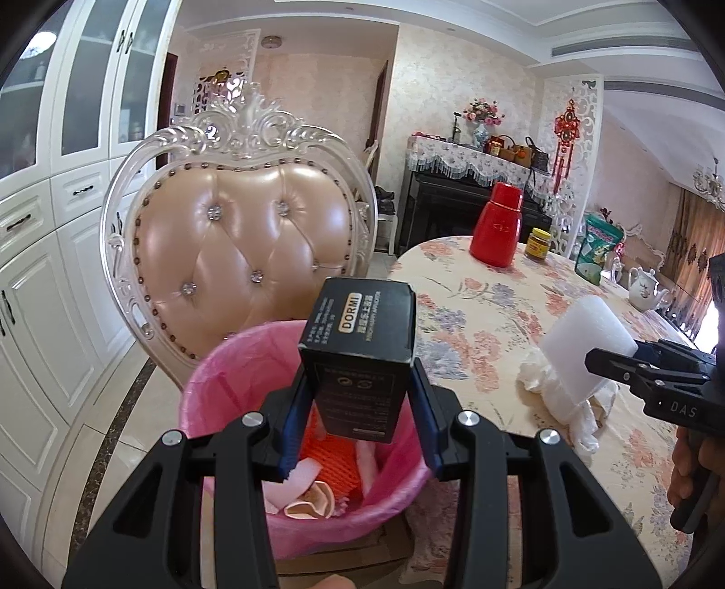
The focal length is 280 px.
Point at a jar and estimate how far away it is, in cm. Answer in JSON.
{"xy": [539, 240], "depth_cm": 82.8}
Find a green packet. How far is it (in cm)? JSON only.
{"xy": [597, 246], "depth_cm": 75.2}
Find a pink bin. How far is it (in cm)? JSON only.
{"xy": [258, 363], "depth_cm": 31.3}
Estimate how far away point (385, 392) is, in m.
0.100
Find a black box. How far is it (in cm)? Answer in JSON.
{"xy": [358, 336], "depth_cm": 9.4}
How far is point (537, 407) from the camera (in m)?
0.294
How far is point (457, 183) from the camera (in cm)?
230.8
